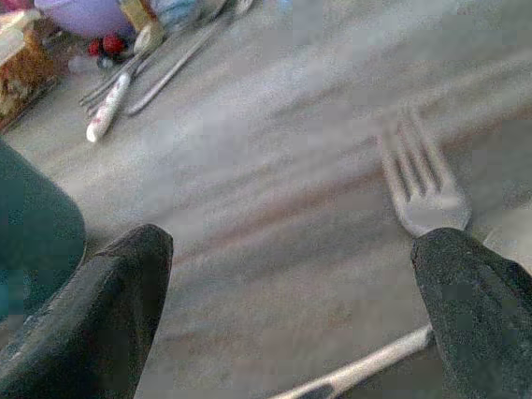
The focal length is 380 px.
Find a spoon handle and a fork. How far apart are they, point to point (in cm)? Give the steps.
Spoon handle: pixel (338, 390), depth ~ 11.3 cm
Fork: pixel (422, 183), depth ~ 14.5 cm
Offset in the image plane ~ 7.6 cm
Depth offset = 14.5 - 11.3 = 3.2 cm
Straight-line distance = sqrt(offset in the image plane**2 + depth offset**2) = sqrt(7.6**2 + 3.2**2) = 8.2 cm
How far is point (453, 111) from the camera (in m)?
0.160
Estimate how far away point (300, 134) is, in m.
0.194
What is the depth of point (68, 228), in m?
0.188
